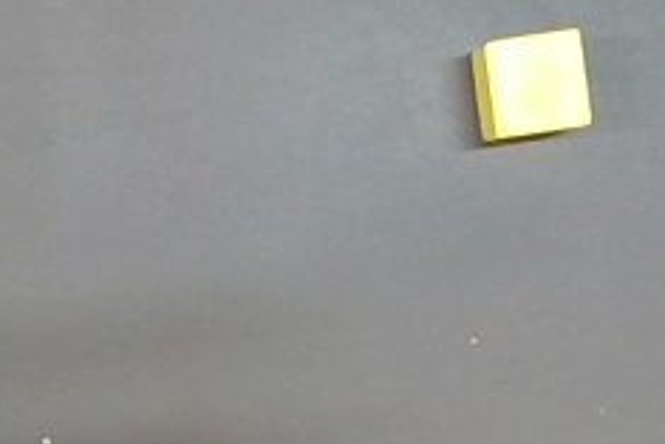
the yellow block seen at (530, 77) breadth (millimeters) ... 56
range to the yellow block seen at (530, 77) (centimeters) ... 55.2
